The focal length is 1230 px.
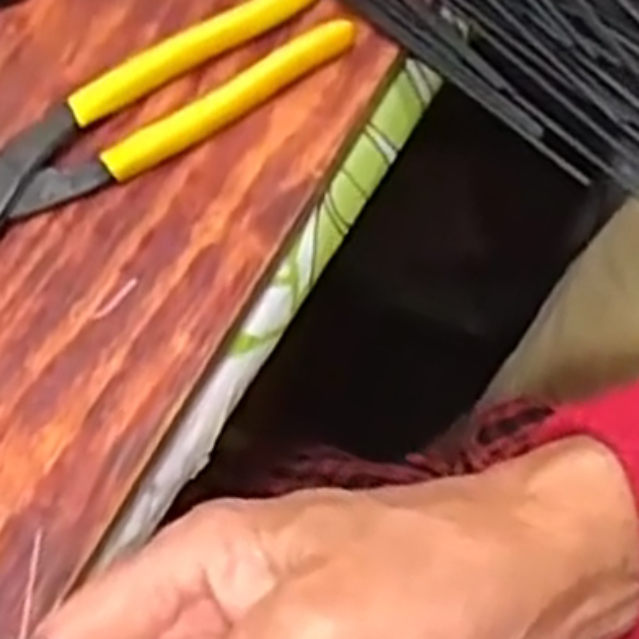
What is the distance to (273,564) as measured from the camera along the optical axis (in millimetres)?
275

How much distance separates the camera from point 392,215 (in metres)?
1.282

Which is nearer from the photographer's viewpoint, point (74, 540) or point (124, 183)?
point (74, 540)

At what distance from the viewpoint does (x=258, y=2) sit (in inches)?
18.59

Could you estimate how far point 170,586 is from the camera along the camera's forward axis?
0.909ft

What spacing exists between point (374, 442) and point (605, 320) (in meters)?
0.609

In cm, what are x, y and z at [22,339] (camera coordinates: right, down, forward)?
(-10.8, 0.7, 44.2)

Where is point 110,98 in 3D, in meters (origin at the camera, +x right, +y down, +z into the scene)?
(-0.079, -0.084, 0.466)

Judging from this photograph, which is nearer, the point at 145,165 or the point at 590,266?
the point at 145,165

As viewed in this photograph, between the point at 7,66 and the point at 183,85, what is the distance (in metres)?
0.073

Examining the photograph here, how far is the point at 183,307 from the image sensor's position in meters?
0.440

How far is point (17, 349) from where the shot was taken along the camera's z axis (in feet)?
1.444

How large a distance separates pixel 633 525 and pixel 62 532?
208 millimetres

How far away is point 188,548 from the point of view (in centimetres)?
27.9

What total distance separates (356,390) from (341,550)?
1079 mm

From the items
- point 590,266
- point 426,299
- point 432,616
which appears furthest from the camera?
point 426,299

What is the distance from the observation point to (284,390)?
4.389 feet

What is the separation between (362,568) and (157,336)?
0.633 feet

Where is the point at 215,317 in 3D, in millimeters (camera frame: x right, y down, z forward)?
(-37, -1, 442)

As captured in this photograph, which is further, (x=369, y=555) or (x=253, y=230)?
(x=253, y=230)

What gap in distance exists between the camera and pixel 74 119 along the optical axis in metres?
0.464

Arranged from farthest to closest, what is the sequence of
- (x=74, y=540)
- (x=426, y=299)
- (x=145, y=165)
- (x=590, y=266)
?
1. (x=426, y=299)
2. (x=590, y=266)
3. (x=145, y=165)
4. (x=74, y=540)

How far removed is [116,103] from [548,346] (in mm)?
423
